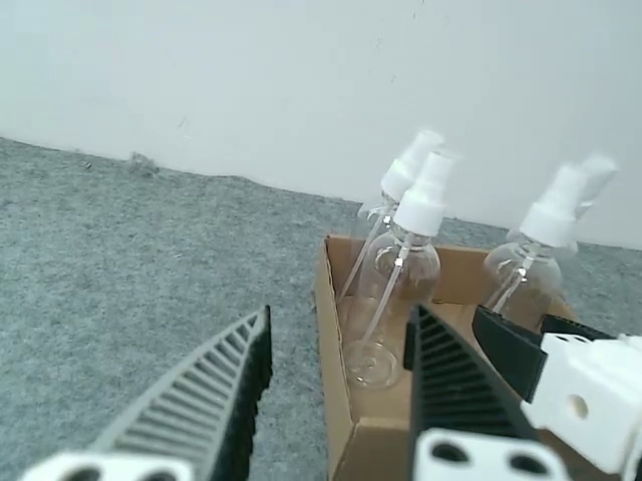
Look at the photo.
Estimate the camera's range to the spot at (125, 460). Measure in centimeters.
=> 7.2cm.
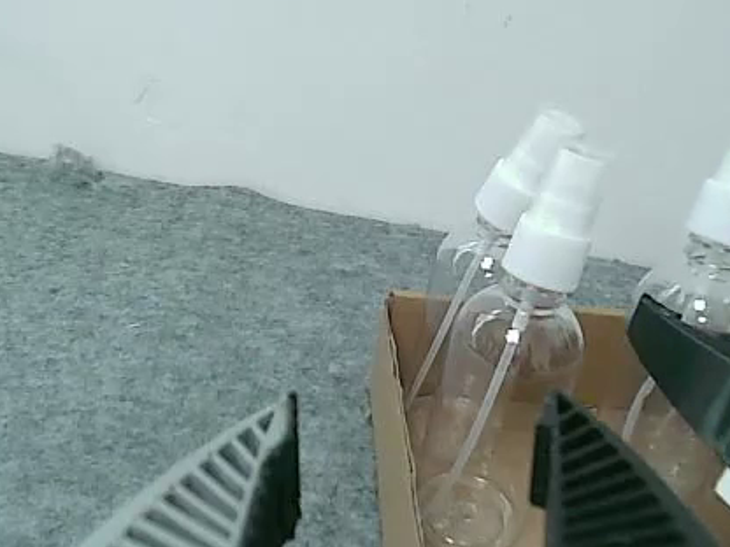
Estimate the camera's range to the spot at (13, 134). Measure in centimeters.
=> 48.2cm.
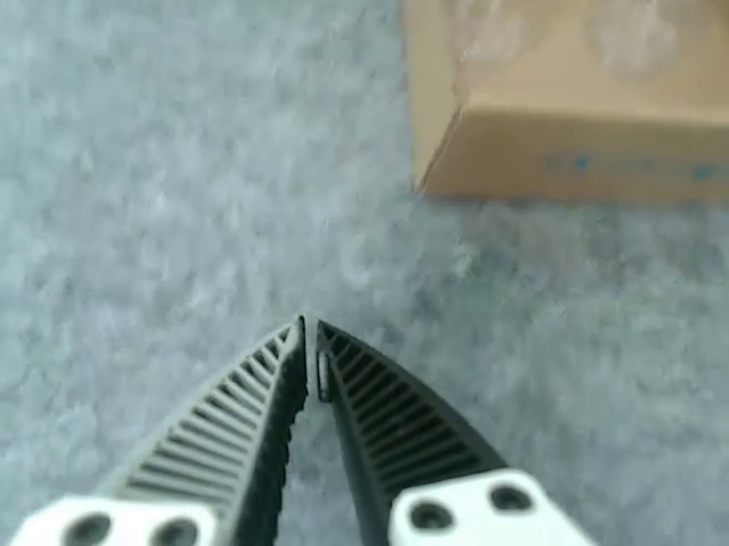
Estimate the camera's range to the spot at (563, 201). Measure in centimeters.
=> 19.6cm.
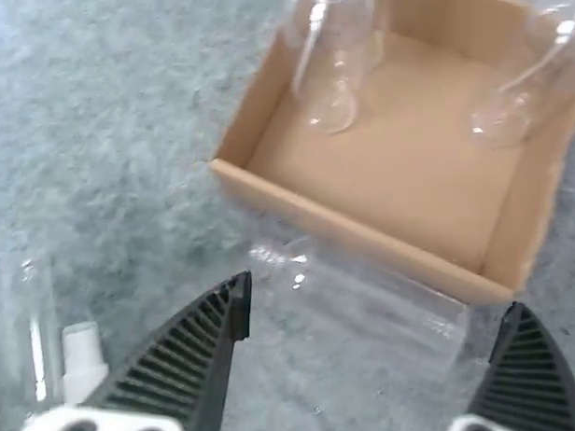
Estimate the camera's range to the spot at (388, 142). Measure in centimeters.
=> 25.7cm.
